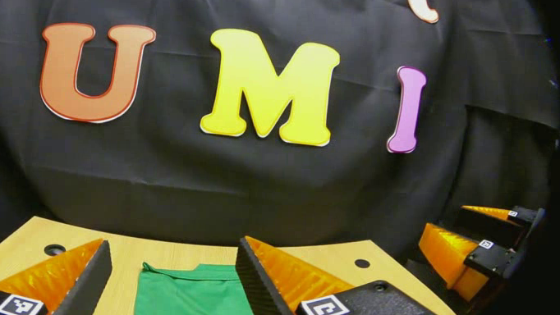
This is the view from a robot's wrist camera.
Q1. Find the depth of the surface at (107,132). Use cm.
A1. 46.5 centimetres

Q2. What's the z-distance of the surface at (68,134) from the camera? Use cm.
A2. 43.2 centimetres

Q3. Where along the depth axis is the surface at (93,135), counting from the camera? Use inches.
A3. 17.9 inches

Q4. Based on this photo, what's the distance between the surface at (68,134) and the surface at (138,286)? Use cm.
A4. 41.3 centimetres

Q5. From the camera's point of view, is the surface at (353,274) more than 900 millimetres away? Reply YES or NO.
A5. NO

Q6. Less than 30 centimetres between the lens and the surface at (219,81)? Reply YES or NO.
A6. NO

